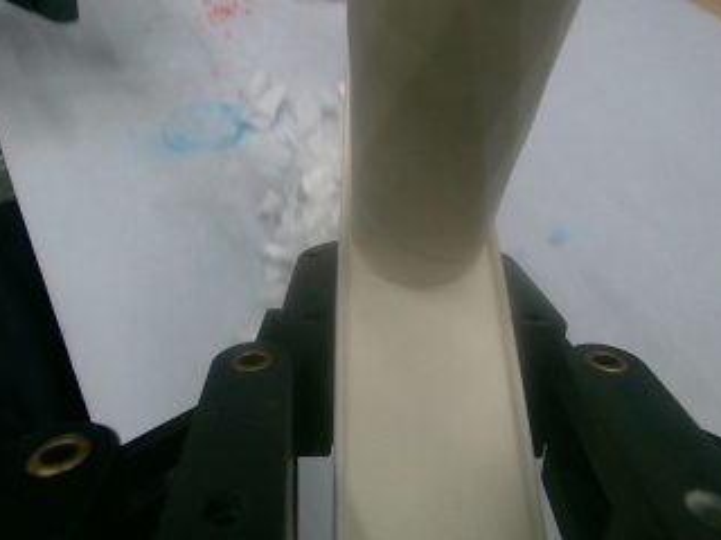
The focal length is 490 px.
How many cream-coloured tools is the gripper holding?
The gripper is holding one cream-coloured tool.
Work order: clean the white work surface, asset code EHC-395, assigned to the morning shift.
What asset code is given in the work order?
The asset code is EHC-395.
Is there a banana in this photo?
No, there is no banana in view.
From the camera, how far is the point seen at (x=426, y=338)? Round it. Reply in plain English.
I'd estimate 3 in.
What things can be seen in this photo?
Black gripper, cream tool, white scraps, coloured stains, white surface
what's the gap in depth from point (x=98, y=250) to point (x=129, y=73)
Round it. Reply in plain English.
It's 3 in deeper.
